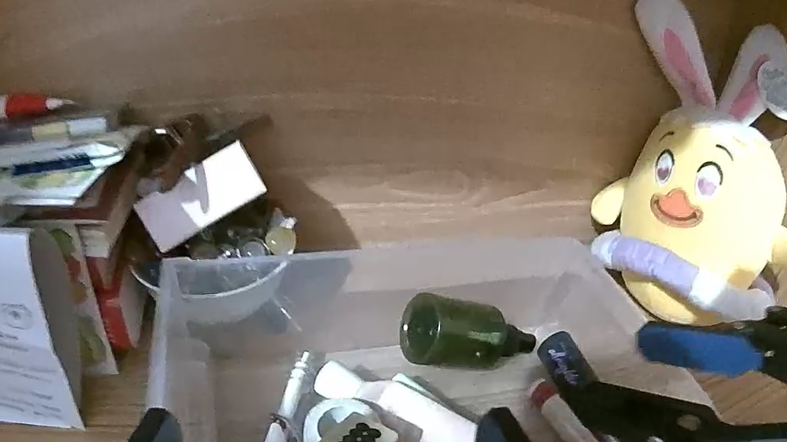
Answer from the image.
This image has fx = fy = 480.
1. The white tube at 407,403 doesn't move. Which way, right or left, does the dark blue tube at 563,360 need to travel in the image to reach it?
left
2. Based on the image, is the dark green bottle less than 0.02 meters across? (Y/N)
N
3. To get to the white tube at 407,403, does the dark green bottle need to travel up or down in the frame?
down
